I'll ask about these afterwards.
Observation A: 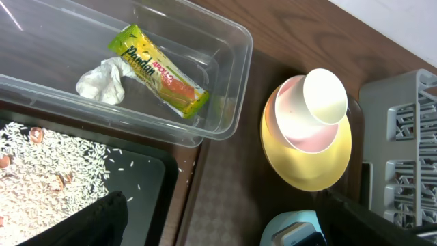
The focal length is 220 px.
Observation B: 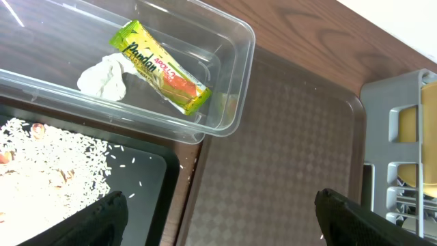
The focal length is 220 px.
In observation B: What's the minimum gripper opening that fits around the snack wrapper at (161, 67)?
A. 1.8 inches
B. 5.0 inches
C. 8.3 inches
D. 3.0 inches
A
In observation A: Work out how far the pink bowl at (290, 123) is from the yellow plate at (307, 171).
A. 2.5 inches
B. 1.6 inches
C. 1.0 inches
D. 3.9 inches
D
